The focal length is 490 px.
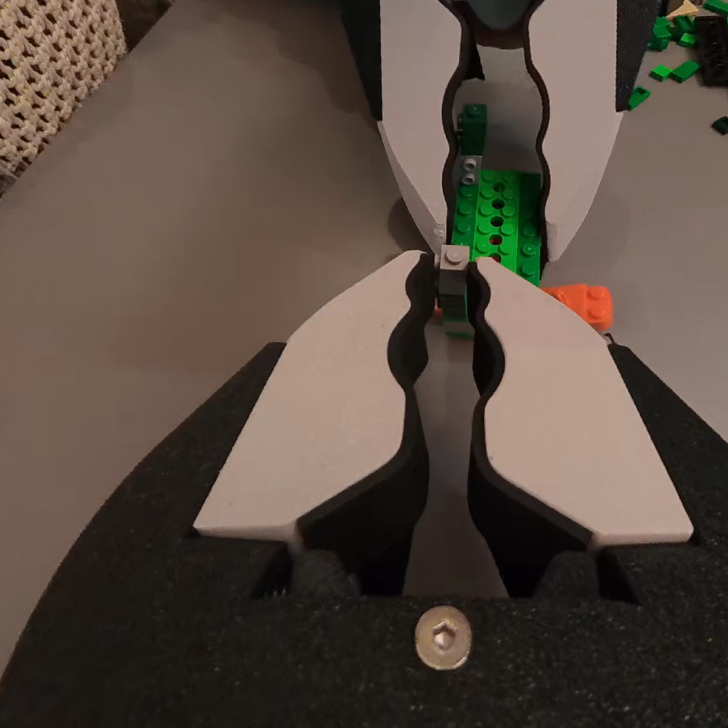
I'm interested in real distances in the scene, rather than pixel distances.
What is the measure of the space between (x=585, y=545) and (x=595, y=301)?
0.125 metres

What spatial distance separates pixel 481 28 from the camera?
0.170 metres

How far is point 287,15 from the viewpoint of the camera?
286 millimetres

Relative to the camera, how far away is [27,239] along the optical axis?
0.783ft

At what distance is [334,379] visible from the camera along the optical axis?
89mm

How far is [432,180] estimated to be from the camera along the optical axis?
0.530 ft

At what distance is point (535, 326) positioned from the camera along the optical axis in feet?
0.312

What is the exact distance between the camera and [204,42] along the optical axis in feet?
0.936

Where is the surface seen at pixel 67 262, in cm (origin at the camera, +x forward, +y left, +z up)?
(22.9, 12.0, 4.6)

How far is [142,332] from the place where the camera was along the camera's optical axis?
0.680 ft

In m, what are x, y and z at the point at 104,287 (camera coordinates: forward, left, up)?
(0.220, 0.101, 0.034)

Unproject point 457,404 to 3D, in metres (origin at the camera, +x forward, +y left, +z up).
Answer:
(0.171, -0.035, -0.013)

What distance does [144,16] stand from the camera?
320 mm
